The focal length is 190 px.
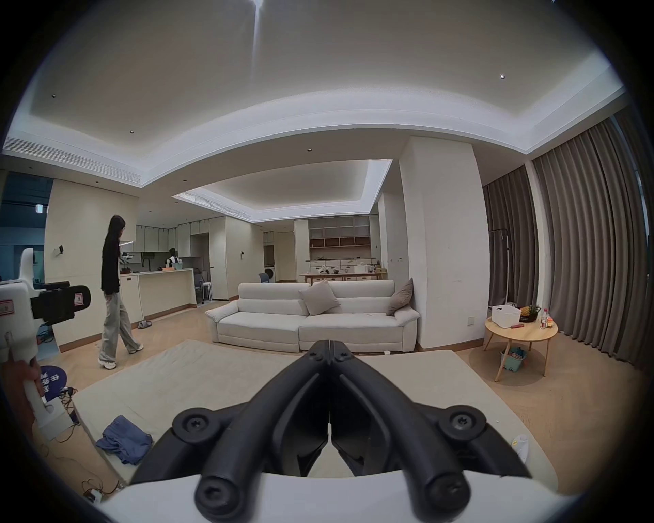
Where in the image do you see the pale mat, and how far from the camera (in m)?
[219,376], 0.843 m

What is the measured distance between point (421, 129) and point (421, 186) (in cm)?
63.3

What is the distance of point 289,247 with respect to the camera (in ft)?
19.536

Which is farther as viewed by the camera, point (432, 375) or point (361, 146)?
point (361, 146)

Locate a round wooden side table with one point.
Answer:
(519, 330)

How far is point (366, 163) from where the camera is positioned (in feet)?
9.932

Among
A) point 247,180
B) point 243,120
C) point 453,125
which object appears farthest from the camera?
point 247,180

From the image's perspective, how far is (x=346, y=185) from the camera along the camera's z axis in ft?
13.121

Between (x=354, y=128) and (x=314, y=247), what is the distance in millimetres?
4116

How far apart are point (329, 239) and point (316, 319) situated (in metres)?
3.506

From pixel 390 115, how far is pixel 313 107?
0.822m

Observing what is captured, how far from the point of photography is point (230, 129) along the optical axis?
1795 mm

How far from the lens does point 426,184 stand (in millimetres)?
1683

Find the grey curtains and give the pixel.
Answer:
(580, 247)

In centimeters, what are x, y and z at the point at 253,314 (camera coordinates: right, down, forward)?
(-101.8, 74.5, 253.5)

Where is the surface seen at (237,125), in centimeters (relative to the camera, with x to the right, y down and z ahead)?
(-104.5, -160.7, 176.3)

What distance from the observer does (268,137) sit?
173.1 centimetres

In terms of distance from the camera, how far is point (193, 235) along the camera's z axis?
5.061m

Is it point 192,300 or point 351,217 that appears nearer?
point 192,300

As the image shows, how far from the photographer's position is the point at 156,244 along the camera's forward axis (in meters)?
4.831
